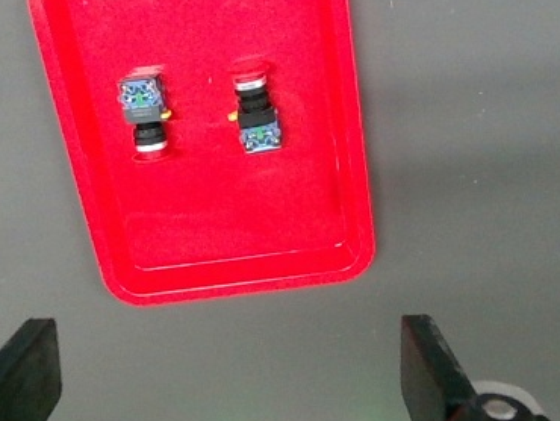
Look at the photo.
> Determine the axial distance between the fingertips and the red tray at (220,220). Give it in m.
0.410 m.
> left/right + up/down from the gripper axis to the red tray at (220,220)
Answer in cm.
3.9 cm to the left, 5.9 cm down.
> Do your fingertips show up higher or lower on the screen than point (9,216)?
Lower.
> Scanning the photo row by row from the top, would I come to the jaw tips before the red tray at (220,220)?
No.
